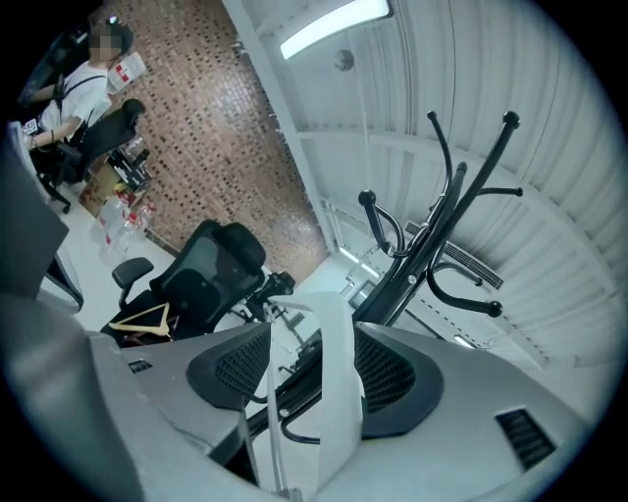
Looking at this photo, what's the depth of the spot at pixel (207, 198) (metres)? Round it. Roughly 2.41 metres from the viewpoint.
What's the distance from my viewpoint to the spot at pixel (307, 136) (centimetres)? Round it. Its depth is about 268 centimetres.
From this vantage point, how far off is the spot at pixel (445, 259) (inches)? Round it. Around 75 inches.
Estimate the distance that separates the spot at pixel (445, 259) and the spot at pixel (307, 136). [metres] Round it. It comes to 3.48 metres.
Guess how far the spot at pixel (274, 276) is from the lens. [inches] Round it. It's 137 inches away.
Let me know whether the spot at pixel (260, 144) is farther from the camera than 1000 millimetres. yes
